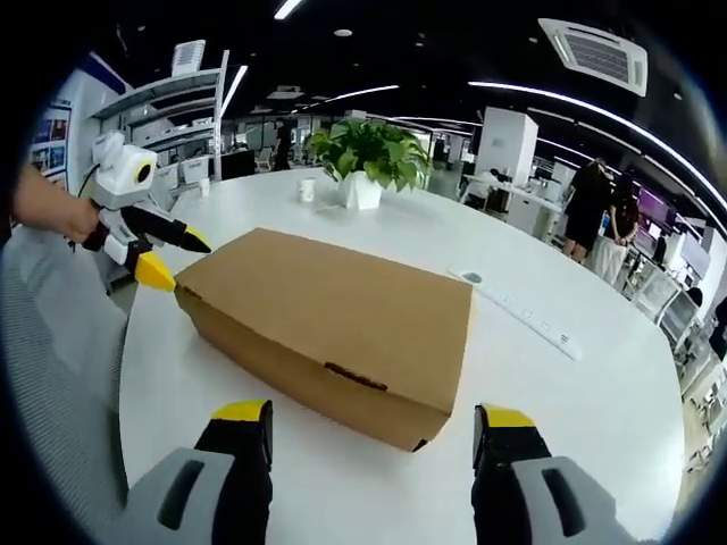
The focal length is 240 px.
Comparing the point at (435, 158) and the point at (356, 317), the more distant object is the point at (435, 158).
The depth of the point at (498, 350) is 28 cm.
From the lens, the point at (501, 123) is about 377 cm away.
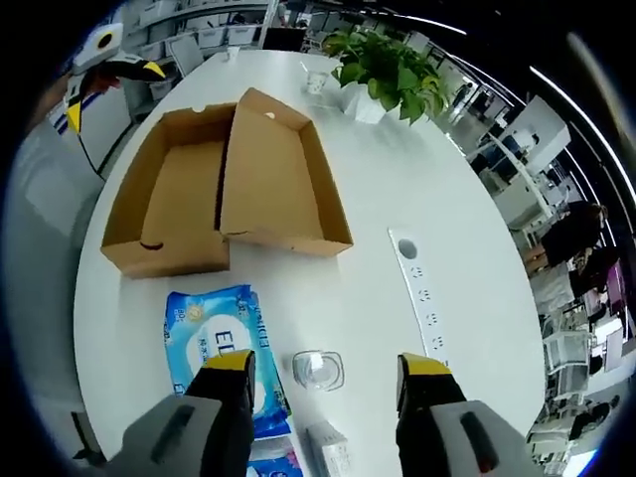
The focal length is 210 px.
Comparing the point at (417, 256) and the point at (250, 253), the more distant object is the point at (417, 256).
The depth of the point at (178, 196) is 27 cm.
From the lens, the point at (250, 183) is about 23 cm away.
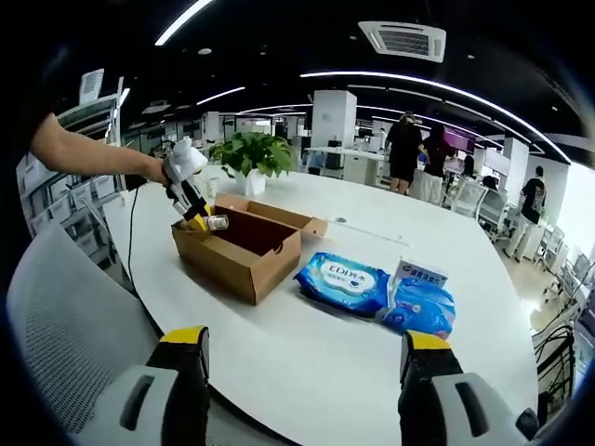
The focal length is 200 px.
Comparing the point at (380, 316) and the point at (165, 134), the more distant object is the point at (165, 134).
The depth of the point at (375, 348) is 27 cm.
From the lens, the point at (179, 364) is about 6 cm away.
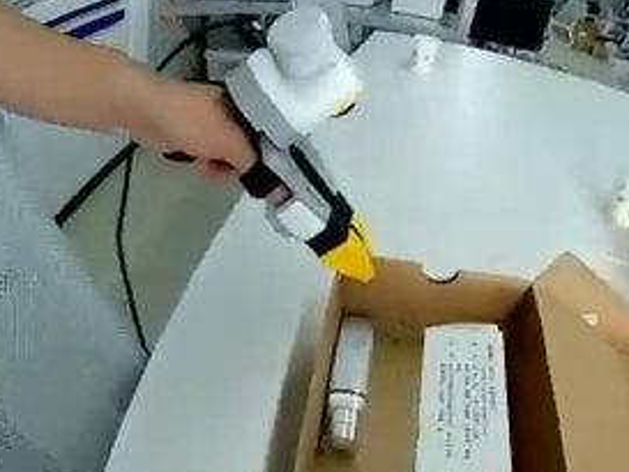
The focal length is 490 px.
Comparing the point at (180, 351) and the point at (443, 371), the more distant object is the point at (180, 351).
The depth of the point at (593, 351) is 34 cm.
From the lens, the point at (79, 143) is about 193 cm away.
